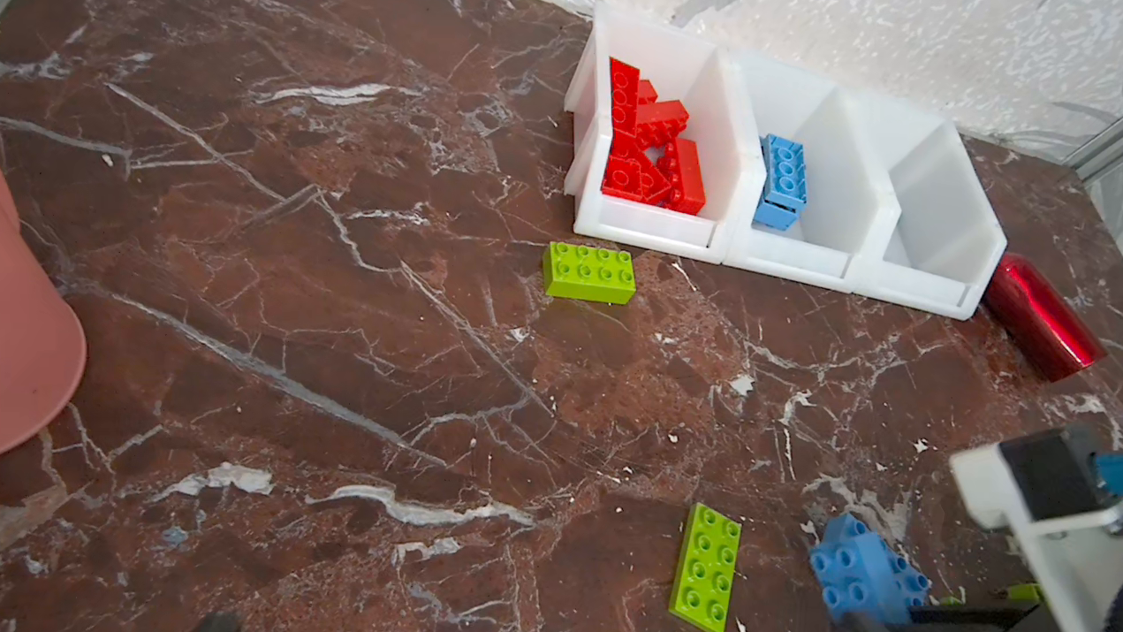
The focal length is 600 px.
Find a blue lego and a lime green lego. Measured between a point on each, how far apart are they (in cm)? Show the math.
Blue lego: at (870, 582), depth ~ 36.4 cm
Lime green lego: at (700, 597), depth ~ 34.4 cm
Difference across the image ~ 11.0 cm
Depth difference = 36.4 - 34.4 = 2.0 cm
Total distance = sqrt(difference across the image**2 + depth difference**2) = sqrt(11.0**2 + 2.0**2) = 11.2 cm
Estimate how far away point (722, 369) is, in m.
0.443
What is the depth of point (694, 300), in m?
0.467
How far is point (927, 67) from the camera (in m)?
0.705
